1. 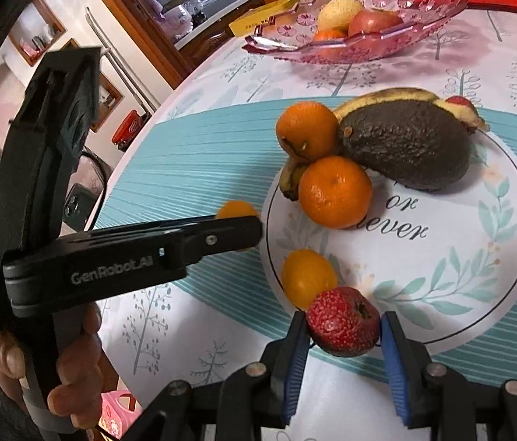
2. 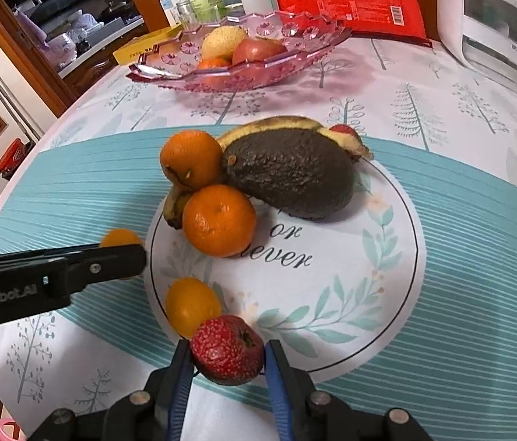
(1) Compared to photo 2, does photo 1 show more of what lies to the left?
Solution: Yes
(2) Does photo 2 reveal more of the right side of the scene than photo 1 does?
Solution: Yes
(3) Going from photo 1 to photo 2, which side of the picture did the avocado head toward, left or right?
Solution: Left
